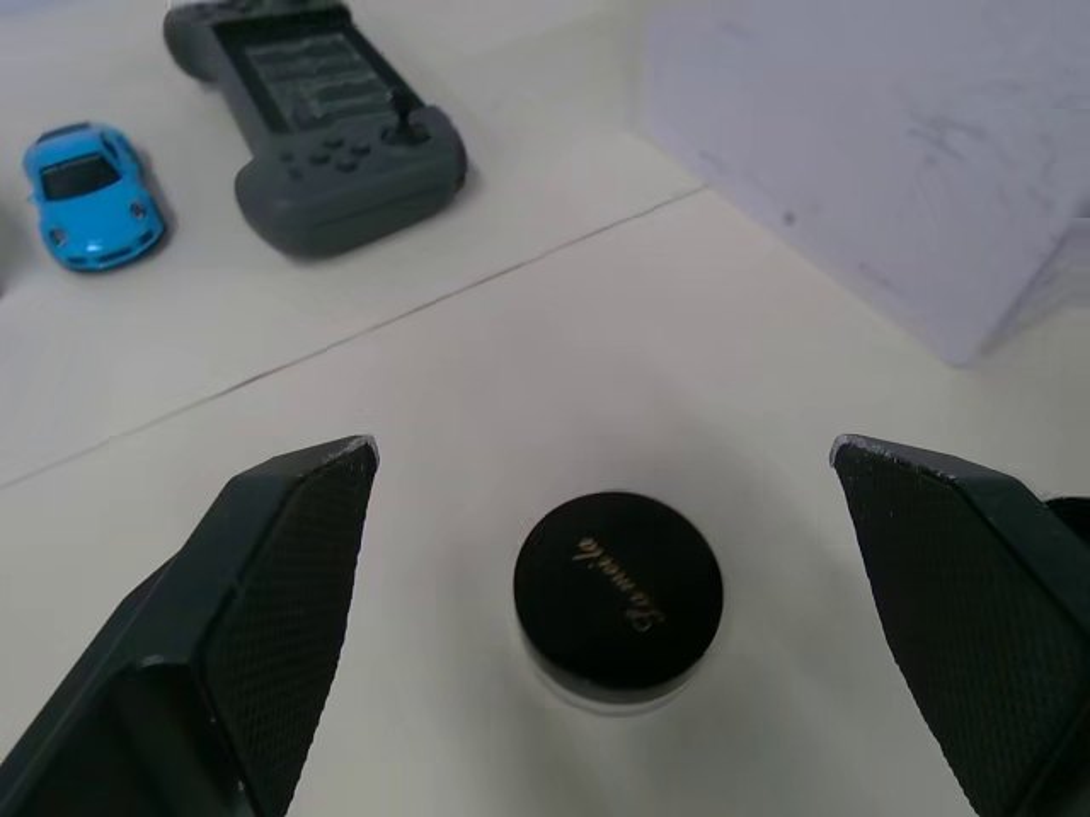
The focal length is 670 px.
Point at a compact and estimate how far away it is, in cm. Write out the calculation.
Location: (619, 582)
Opposite edges: (588, 495), (652, 703)
Apparent size = sqrt((652 - 588)^2 + (703 - 495)^2) = 218 px
True size ≈ 5.1 cm
Distance from the camera = focal length * true size / apparent size = 670 * 5.1 / 218 = 15.7 cm
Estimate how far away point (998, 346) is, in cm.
22.9
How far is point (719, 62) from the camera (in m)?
0.258
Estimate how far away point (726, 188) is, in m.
0.287
